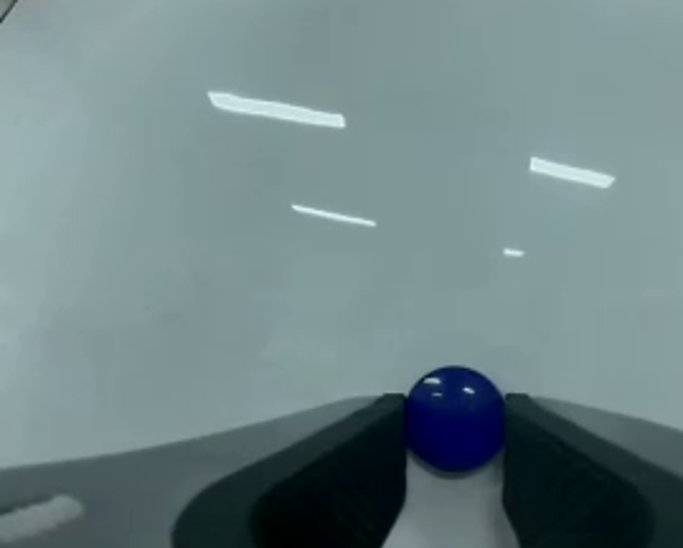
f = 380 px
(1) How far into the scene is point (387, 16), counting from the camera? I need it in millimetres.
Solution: 154
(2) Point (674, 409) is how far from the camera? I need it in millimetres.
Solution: 82
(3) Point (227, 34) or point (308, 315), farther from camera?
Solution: point (227, 34)
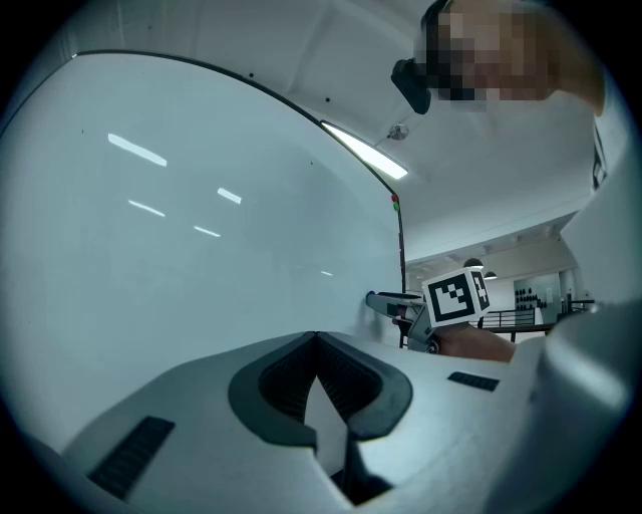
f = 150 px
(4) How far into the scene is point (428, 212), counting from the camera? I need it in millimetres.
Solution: 2410
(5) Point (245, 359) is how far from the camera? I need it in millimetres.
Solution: 62
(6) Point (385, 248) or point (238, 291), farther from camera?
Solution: point (385, 248)
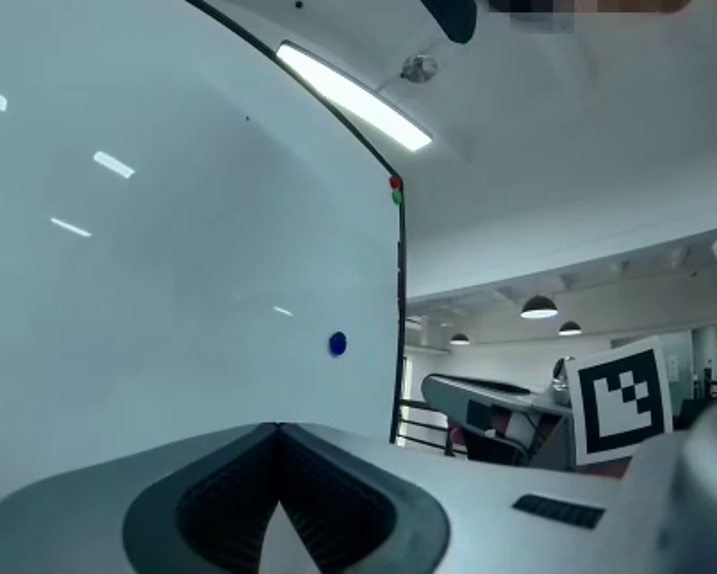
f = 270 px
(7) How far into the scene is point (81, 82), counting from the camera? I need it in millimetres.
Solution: 112
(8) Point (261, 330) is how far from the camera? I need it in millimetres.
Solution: 251
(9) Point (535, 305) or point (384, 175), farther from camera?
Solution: point (535, 305)
